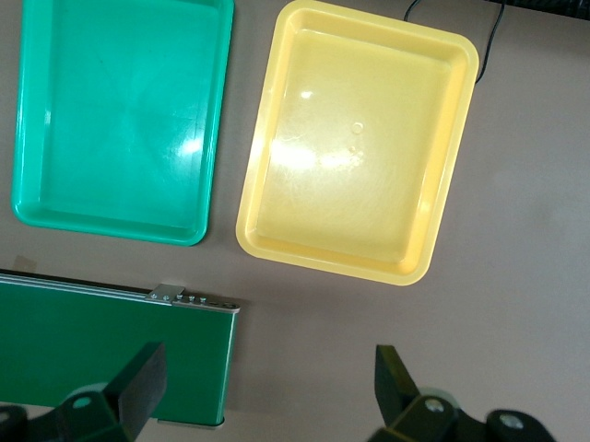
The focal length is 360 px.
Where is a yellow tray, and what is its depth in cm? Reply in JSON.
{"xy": [365, 100], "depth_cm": 48.2}
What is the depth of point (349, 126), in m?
0.485
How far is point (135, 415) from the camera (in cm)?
12.1
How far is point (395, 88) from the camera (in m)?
0.482
